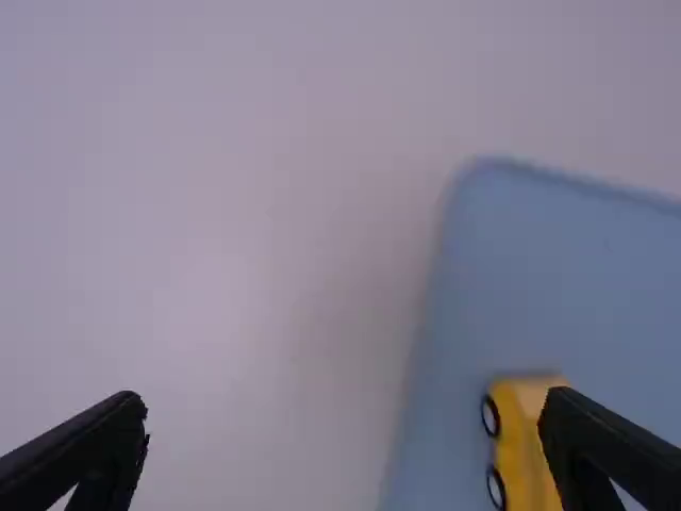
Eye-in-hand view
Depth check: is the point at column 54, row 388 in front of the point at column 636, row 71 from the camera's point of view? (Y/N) Y
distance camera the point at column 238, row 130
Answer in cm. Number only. 31.8
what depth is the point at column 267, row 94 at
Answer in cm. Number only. 32.2
